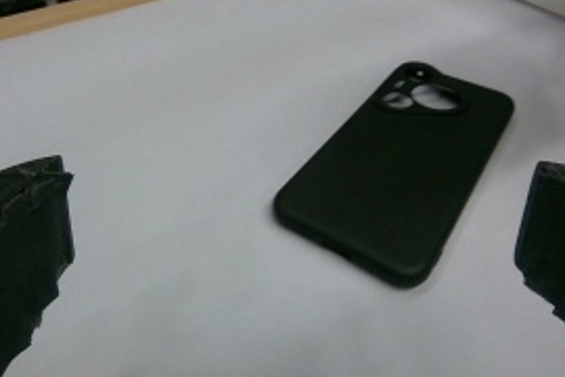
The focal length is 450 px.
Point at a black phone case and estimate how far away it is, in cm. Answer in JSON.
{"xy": [373, 200], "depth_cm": 21.5}
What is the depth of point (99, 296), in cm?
18.9
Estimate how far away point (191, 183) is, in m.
0.238
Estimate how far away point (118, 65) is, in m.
0.329
